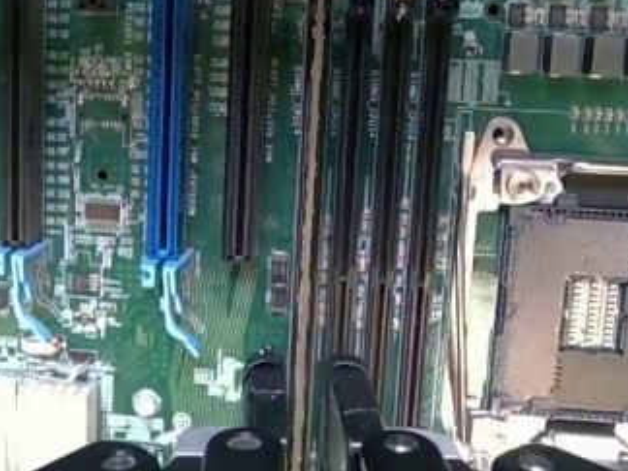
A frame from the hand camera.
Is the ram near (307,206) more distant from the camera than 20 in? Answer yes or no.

no

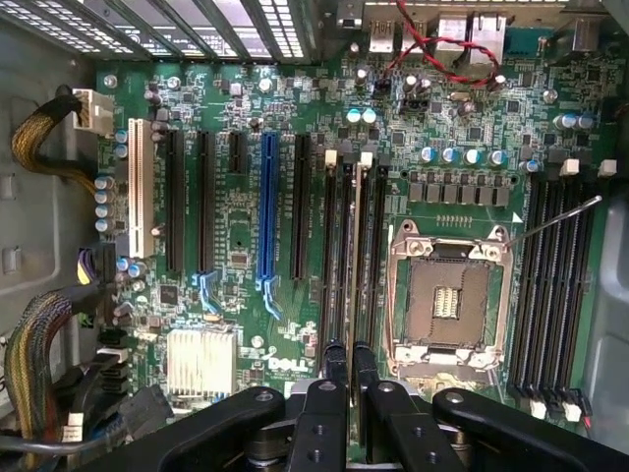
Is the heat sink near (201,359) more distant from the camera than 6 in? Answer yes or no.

yes

